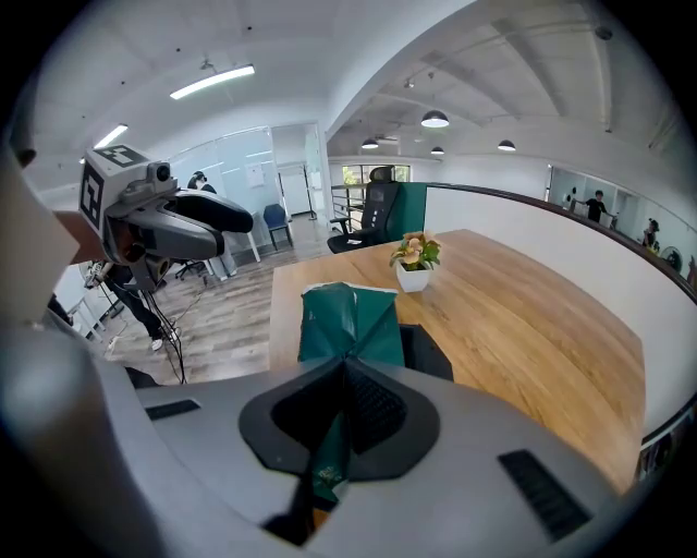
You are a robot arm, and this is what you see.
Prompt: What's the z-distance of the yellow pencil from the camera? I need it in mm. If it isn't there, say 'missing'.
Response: missing

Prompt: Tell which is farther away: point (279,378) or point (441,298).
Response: point (441,298)

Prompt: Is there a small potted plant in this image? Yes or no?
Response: yes

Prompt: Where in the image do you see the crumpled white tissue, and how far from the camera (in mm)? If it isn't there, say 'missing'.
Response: missing

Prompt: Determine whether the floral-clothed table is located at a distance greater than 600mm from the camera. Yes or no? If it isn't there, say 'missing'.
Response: missing

